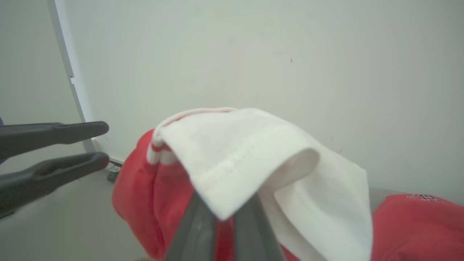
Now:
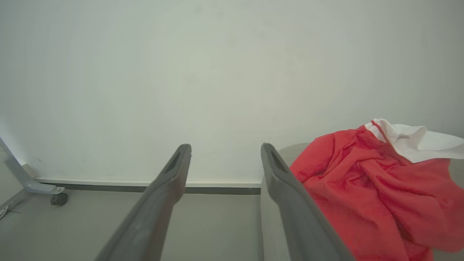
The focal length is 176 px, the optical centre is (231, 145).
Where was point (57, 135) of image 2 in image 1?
[129, 122]
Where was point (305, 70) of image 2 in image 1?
[387, 108]
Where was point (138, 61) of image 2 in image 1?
[218, 72]
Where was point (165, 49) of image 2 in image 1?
[246, 66]
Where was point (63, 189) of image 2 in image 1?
[119, 169]
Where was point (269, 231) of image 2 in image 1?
out of view
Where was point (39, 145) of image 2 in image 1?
[111, 126]
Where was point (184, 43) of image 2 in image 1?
[265, 63]
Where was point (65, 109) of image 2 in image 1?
[142, 101]
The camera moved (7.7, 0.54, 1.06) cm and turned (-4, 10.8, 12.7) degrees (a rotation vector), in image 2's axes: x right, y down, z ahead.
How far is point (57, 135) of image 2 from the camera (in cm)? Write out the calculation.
Same point in image 1: (129, 122)
Lens distortion: too large to triangulate
Estimated depth ≈ 69.0 cm
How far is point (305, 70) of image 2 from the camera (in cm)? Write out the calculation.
Same point in image 1: (387, 108)
Lens distortion: too large to triangulate
Estimated depth ≈ 48.2 cm
